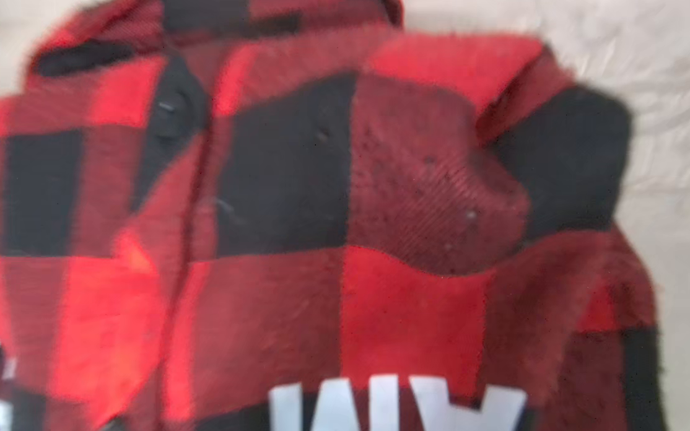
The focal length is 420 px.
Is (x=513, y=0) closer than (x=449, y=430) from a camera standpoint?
No

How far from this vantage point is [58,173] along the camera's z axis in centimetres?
12.7

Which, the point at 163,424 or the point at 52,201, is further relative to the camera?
the point at 52,201

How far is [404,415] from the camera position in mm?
100

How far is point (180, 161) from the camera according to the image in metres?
0.111

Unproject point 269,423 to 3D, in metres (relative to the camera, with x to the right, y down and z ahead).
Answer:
(-0.019, 0.048, 0.097)

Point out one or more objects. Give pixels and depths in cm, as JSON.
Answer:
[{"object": "flannel shirt", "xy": [303, 283], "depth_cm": 9.8}]

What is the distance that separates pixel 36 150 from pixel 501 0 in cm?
16.4

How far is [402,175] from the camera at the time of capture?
9.7 cm

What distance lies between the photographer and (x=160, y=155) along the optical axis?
11.5cm

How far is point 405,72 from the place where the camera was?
0.102 m

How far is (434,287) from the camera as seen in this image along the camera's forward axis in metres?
0.100

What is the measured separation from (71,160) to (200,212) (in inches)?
2.21

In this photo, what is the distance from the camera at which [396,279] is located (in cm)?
10.0

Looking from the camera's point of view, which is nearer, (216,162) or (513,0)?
(216,162)

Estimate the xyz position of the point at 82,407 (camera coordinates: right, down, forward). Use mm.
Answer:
(-72, 49, 105)

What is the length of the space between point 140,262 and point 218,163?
0.107 feet

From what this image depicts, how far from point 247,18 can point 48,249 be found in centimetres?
10.5
